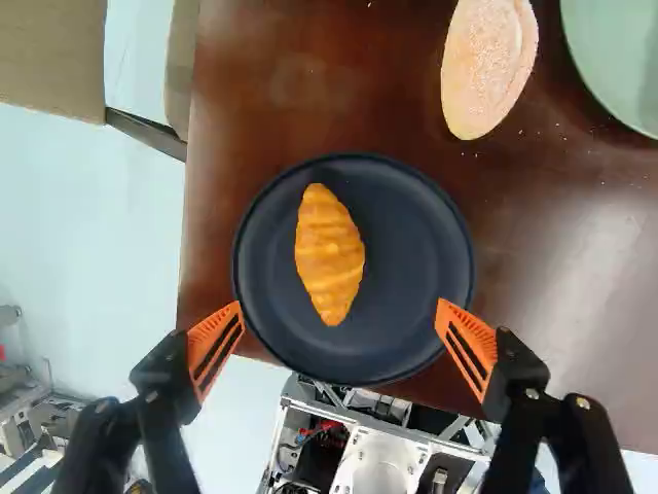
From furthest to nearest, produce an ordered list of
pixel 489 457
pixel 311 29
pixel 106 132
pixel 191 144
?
pixel 106 132 → pixel 489 457 → pixel 191 144 → pixel 311 29

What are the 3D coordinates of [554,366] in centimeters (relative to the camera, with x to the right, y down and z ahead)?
(24.6, 12.6, 27.5)

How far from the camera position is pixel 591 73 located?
199mm

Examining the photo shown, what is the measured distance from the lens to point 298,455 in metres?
0.687

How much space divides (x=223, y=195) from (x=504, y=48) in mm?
273

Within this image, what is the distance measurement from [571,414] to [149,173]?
134.6 cm

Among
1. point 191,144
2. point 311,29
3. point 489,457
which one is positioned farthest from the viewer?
point 489,457

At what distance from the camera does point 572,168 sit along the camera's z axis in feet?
0.753

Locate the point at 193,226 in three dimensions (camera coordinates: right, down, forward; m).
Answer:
(-0.167, -0.034, 0.280)

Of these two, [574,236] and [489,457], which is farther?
[489,457]

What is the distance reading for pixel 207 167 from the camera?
0.264 meters

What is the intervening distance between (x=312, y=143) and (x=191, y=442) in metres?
1.796

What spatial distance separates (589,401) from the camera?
100 millimetres

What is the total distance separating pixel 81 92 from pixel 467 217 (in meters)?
0.578

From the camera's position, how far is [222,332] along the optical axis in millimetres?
148

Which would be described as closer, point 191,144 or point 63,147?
point 191,144

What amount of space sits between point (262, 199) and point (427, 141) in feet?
0.567

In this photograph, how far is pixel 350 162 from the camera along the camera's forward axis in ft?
0.779

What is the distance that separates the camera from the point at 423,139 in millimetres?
238

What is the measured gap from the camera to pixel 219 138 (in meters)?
0.257

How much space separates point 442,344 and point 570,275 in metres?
0.149

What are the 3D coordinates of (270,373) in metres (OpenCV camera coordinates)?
(-0.329, 0.563, 1.178)

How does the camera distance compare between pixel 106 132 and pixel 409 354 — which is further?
pixel 106 132
